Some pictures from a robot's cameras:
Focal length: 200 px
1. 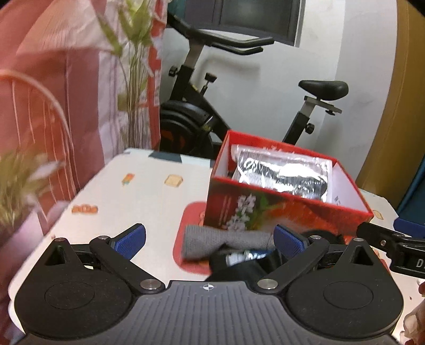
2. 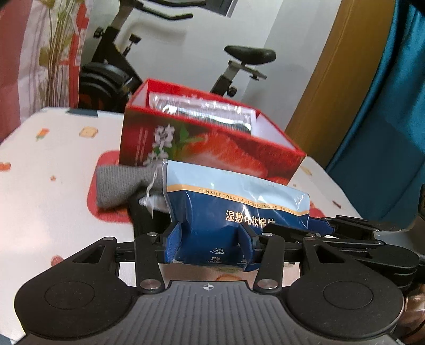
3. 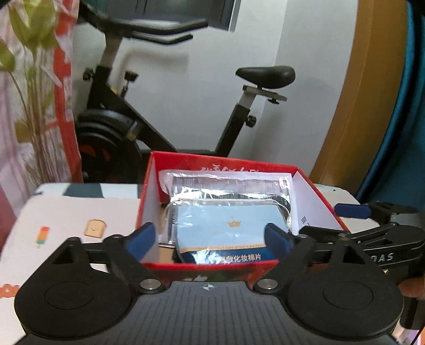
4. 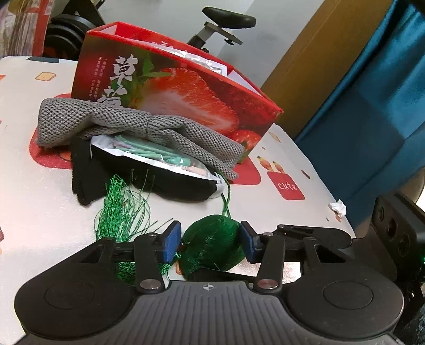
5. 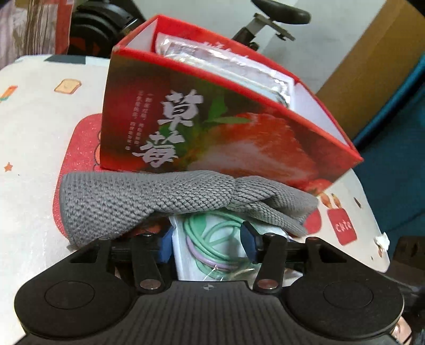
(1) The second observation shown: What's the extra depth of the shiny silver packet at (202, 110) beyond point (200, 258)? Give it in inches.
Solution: 11.5
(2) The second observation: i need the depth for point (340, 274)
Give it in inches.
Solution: 2.2
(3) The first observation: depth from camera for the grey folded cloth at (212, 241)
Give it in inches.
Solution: 11.1
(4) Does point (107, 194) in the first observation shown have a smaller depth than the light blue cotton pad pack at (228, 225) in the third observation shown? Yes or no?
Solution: No
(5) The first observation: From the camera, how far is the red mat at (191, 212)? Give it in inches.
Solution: 15.9
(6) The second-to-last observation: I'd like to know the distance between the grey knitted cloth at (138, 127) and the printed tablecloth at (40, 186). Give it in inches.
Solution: 5.1
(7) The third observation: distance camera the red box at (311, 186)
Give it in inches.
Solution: 13.9
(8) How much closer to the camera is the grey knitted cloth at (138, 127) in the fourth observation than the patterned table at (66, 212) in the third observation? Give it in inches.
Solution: 4.6
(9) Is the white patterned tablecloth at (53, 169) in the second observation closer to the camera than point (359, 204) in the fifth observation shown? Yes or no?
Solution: Yes
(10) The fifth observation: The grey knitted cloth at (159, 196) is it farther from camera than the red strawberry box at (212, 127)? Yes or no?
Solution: No
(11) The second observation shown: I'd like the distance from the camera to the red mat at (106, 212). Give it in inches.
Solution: 9.7
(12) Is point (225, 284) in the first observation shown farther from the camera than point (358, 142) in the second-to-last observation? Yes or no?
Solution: No
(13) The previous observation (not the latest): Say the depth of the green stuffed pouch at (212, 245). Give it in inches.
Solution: 5.7
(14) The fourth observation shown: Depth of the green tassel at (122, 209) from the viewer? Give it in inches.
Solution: 7.2
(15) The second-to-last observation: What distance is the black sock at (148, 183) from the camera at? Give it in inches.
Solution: 8.4
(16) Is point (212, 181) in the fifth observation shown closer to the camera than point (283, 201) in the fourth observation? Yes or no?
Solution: Yes
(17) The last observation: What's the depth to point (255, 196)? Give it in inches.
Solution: 6.5
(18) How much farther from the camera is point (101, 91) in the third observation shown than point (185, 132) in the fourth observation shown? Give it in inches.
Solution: 14.5
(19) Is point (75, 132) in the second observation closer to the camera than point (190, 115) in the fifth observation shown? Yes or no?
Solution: No
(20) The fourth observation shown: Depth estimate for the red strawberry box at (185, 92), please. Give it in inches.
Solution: 9.2
